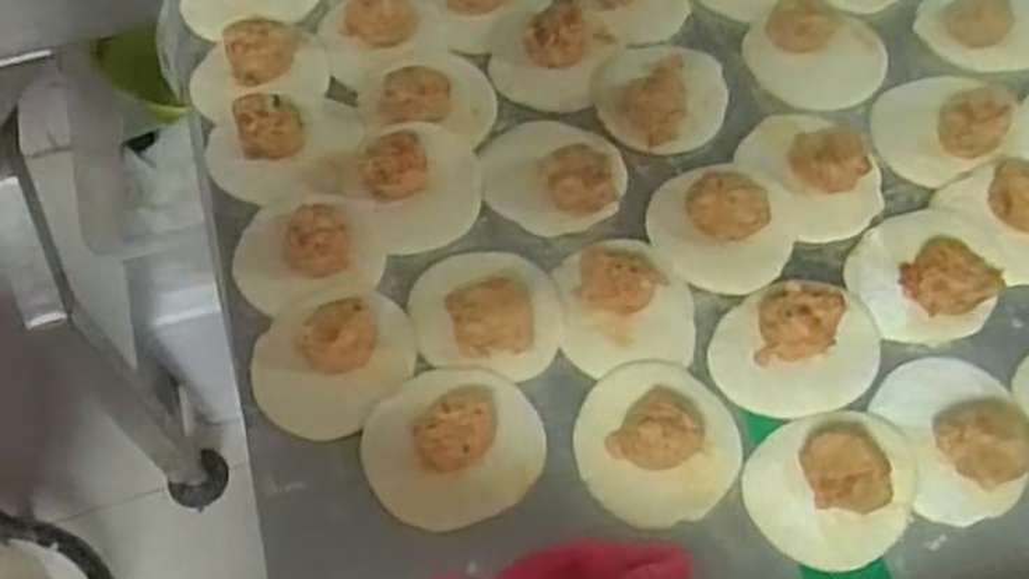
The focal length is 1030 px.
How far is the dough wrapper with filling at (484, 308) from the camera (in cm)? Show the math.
Edges: (408, 315), (561, 315)
Actual size ~ 8.7 cm
Size in pixels = 561 - 408 = 153 px
Distance from the camera = focal length * actual size / size in pixels = 1030 * 8.7 / 153 = 58.6 cm
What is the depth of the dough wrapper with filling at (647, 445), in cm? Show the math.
Edges: (572, 445), (741, 445)
Actual size ~ 8.9 cm
Size in pixels = 741 - 572 = 169 px
Distance from the camera = focal length * actual size / size in pixels = 1030 * 8.9 / 169 = 54.2 cm
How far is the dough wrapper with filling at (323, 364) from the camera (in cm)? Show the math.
Edges: (250, 365), (415, 365)
Actual size ~ 9.0 cm
Size in pixels = 415 - 250 = 165 px
Distance from the camera = focal length * actual size / size in pixels = 1030 * 9.0 / 165 = 56.2 cm
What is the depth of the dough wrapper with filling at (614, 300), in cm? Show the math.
Edges: (562, 308), (694, 308)
Actual size ~ 7.5 cm
Size in pixels = 694 - 562 = 132 px
Distance from the camera = focal length * actual size / size in pixels = 1030 * 7.5 / 132 = 58.5 cm
